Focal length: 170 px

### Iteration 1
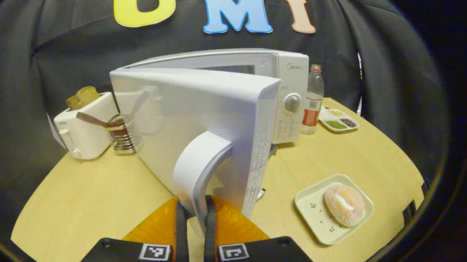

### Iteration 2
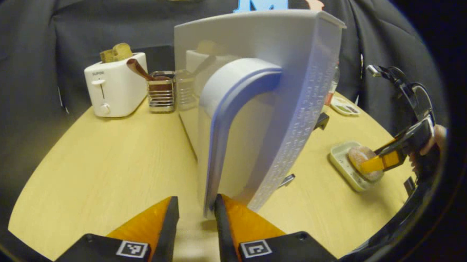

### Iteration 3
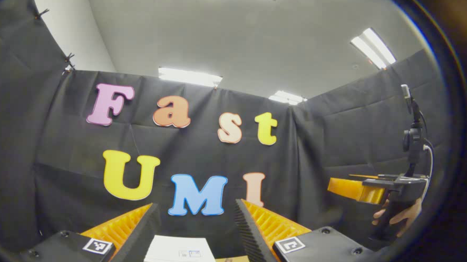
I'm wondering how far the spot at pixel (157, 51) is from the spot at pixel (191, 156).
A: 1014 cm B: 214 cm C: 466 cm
B
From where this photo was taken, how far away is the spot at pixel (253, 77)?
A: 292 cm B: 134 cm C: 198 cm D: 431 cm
A
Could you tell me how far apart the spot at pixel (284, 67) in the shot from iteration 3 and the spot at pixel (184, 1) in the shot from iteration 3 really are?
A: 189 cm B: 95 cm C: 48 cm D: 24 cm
A
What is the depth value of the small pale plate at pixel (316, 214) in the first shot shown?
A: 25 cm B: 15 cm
A
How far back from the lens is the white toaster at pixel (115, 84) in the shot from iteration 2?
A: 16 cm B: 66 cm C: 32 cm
C
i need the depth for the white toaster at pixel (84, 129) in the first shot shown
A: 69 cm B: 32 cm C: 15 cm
B
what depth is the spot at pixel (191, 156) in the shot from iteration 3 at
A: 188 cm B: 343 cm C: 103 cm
C
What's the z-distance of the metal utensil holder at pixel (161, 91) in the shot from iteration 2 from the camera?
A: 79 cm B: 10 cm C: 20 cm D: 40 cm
D
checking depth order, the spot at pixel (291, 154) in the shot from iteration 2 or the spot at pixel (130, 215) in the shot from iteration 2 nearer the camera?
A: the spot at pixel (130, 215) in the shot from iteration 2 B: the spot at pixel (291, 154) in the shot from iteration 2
B
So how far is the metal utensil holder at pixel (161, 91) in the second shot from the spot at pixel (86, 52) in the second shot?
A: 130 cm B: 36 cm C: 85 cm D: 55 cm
D
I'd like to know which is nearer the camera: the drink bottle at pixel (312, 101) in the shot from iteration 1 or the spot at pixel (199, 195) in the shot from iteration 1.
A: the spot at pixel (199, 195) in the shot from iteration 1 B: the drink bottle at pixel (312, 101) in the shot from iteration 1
A
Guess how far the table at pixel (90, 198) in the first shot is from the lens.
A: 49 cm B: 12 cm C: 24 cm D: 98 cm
C
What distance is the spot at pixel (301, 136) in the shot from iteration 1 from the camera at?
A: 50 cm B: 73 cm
A
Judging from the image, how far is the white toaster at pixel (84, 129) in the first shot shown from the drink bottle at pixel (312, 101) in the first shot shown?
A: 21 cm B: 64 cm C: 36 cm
B
